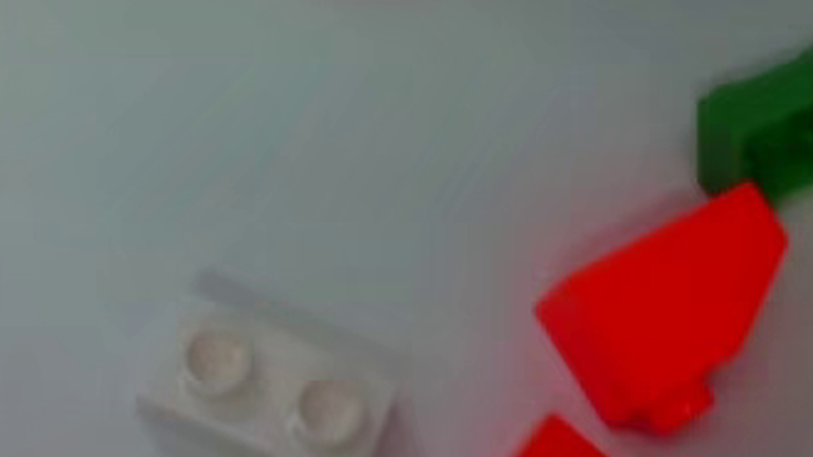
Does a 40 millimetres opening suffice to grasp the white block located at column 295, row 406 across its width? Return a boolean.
True
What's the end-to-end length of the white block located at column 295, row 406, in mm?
30 millimetres or so.
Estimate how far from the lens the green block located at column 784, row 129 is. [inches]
8.3 inches or so.
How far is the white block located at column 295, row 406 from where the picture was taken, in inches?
Depth: 7.7 inches.
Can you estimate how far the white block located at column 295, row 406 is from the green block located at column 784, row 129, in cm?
Roughly 7.9 centimetres.
